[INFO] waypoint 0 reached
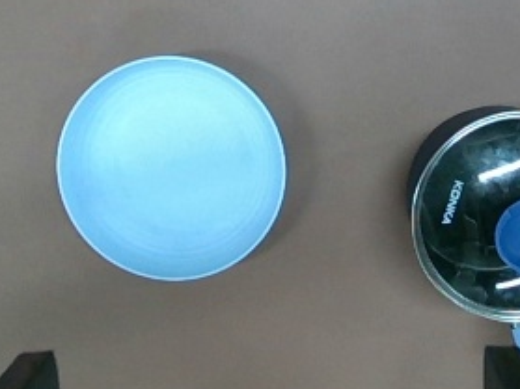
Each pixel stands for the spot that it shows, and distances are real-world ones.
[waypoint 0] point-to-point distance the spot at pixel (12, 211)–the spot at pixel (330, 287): 295 mm
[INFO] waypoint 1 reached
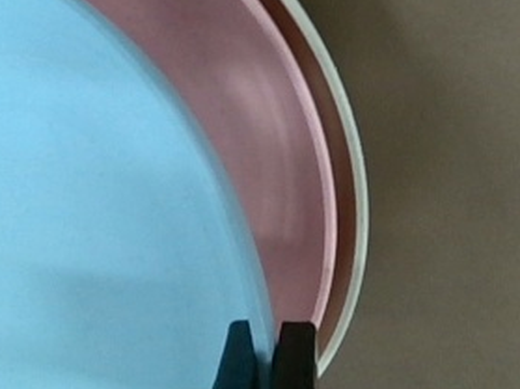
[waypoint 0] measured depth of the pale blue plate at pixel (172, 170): 632 mm
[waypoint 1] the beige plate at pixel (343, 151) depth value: 202 mm
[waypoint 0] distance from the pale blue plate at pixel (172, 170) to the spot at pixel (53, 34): 160 mm
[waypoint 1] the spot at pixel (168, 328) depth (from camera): 207 mm
